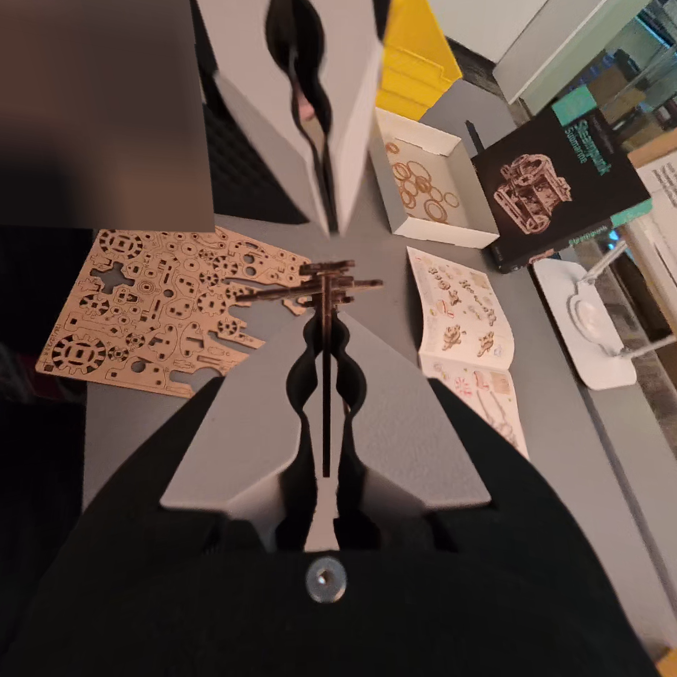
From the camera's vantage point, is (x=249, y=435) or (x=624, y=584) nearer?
(x=249, y=435)

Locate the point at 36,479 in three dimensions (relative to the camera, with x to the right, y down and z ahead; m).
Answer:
(-0.262, 0.122, 0.291)

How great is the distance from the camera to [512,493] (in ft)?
0.22

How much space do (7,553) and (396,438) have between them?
0.36 meters

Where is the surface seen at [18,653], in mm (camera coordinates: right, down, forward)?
(-43, 43, 45)

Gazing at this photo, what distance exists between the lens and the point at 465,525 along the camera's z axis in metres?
0.06

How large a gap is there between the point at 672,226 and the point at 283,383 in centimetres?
55.0

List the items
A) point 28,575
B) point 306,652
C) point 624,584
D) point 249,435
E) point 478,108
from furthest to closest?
point 478,108 > point 624,584 > point 28,575 > point 249,435 > point 306,652

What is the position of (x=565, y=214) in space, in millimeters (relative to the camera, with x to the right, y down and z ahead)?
(291, -159, 449)

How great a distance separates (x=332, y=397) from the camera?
31.6 cm

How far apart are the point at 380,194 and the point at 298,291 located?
36.4 cm

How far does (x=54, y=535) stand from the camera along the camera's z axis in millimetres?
285

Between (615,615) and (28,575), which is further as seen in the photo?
(28,575)

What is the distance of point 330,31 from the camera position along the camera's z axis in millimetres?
117

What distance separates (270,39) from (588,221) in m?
0.46

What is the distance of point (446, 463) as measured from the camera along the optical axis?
72 mm

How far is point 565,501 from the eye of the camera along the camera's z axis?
1.312ft

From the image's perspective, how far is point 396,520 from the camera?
0.07m

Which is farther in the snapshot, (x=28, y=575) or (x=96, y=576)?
(x=28, y=575)

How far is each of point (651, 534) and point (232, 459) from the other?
611mm

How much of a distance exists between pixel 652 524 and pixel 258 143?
63.7 cm

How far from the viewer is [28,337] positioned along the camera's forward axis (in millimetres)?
330

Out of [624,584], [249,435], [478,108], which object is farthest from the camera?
[478,108]
